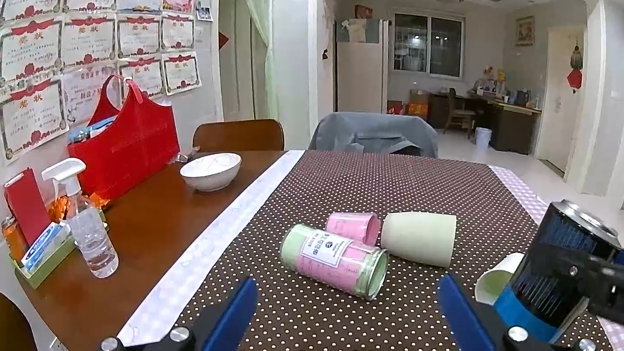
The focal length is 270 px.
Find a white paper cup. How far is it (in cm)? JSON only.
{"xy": [416, 237], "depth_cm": 37.0}
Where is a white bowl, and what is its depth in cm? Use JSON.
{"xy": [208, 167], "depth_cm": 67.4}
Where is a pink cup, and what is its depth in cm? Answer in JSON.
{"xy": [358, 226], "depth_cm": 40.1}
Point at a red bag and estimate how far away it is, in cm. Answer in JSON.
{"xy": [140, 143], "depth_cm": 66.9}
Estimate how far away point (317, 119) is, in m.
2.46
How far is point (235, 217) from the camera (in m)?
0.51
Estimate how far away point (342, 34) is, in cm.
326.6
